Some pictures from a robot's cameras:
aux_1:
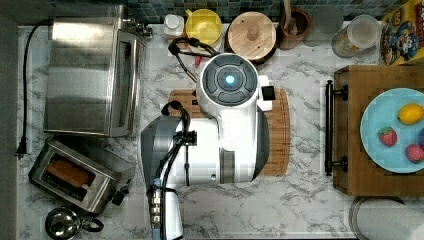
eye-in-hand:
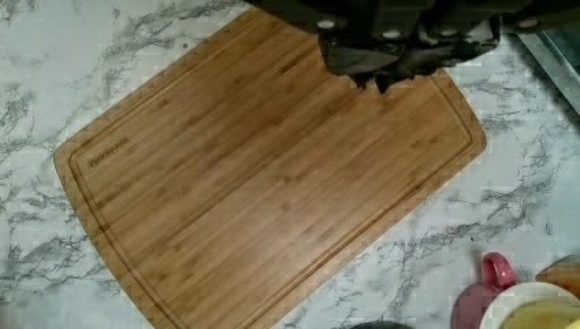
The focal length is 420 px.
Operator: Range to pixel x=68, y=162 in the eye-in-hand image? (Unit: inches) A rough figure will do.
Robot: 18 inches
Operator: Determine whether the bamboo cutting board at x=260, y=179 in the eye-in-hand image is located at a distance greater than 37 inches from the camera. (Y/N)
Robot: N
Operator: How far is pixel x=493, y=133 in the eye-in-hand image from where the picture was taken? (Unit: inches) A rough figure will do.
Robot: 19 inches
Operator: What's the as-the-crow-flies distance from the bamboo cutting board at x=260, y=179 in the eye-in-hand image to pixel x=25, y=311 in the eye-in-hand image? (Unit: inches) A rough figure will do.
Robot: 11 inches
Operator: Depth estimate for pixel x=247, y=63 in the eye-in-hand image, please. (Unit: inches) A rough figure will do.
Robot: 19 inches
